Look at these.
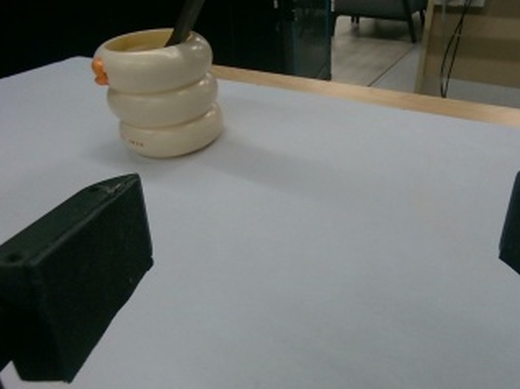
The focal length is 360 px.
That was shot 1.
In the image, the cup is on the left.
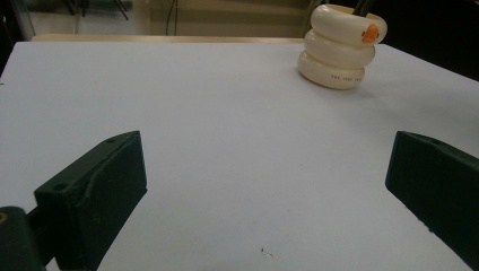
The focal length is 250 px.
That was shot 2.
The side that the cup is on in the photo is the right.
